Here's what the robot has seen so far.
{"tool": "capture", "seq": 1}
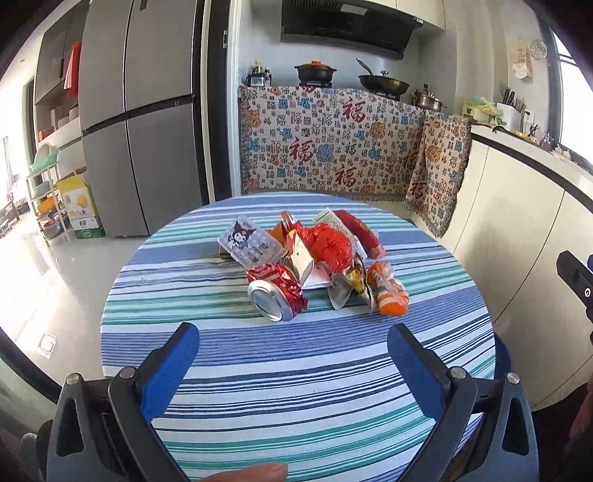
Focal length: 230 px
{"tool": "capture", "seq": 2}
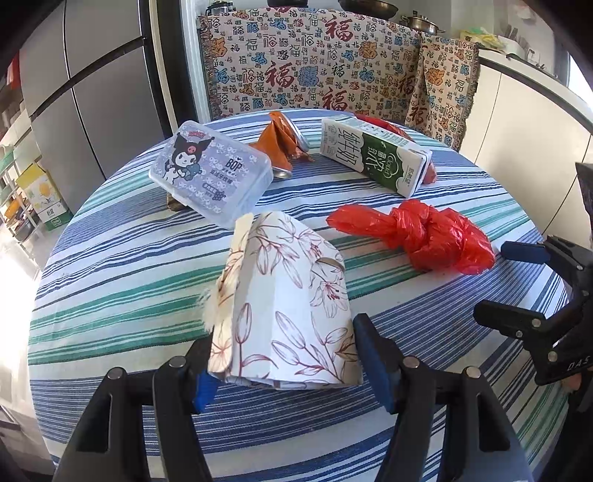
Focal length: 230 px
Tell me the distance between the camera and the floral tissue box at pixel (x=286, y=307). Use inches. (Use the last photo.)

3.5 in

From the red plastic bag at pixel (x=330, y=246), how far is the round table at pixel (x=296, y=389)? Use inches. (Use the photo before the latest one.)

7.1 in

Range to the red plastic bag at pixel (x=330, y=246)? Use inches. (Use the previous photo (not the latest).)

11.6 in

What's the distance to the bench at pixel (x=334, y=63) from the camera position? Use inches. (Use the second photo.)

27.3 in

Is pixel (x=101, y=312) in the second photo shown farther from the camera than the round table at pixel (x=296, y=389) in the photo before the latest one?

No

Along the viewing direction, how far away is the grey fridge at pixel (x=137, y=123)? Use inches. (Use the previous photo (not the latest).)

33.8 in

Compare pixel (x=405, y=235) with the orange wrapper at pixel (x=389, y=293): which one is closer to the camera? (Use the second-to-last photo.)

The orange wrapper at pixel (x=389, y=293)

